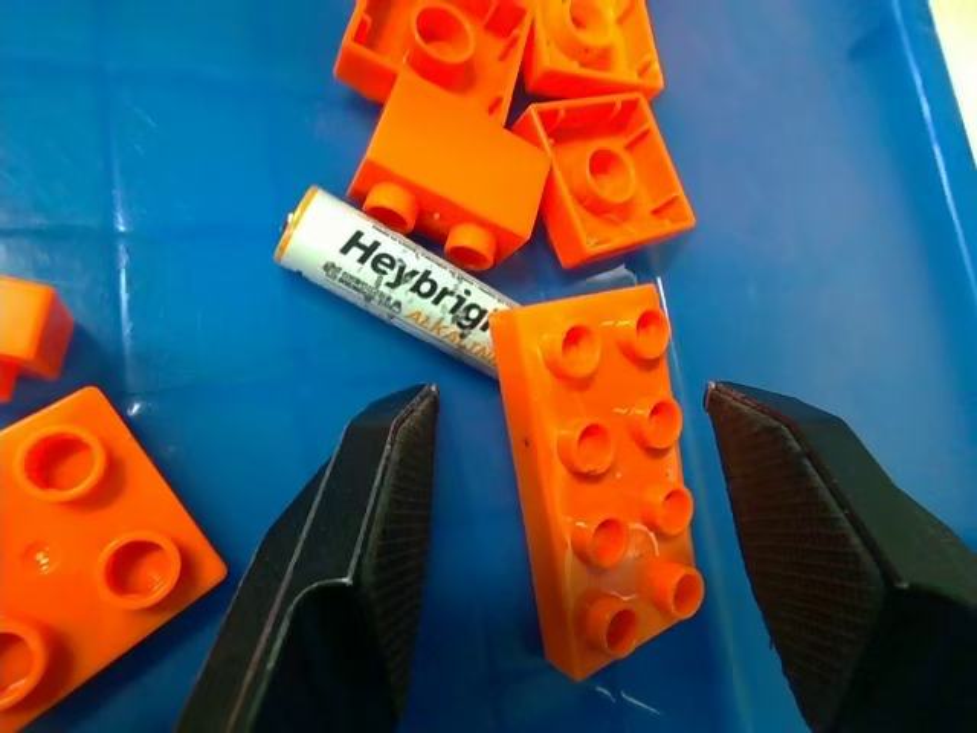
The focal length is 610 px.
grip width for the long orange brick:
2.9 centimetres
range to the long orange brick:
10.0 centimetres
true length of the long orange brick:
5.7 centimetres
